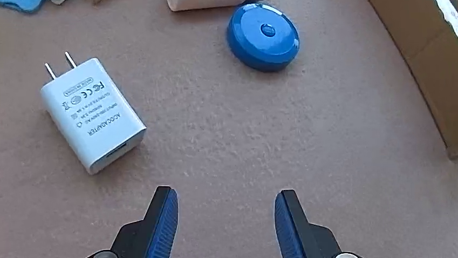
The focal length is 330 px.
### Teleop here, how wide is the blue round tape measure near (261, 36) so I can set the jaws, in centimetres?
Around 4.9 centimetres

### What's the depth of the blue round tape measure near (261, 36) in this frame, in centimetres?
Around 21.2 centimetres

